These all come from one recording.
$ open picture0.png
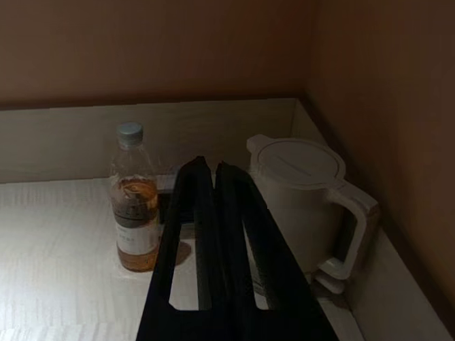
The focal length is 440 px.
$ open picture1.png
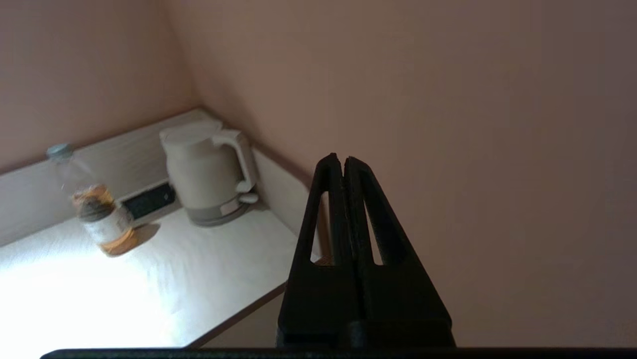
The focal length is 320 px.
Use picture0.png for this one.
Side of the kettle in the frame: right.
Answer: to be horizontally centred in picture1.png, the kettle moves right.
